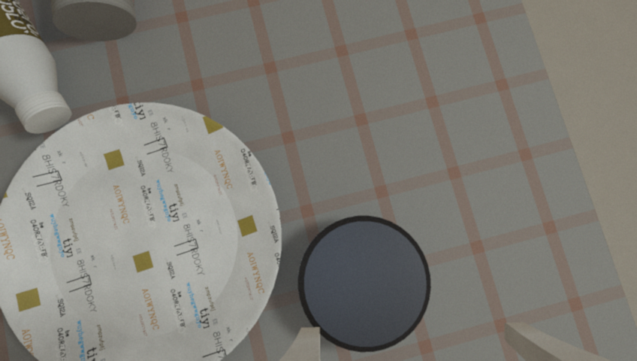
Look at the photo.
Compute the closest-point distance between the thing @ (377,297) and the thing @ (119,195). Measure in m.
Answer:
0.014 m
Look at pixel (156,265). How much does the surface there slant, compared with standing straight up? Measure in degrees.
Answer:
90°
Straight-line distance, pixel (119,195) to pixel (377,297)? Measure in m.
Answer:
0.192 m
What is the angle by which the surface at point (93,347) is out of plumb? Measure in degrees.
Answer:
69°
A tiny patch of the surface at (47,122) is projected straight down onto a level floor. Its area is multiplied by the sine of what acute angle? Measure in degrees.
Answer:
0°
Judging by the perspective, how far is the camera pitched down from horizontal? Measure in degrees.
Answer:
81°
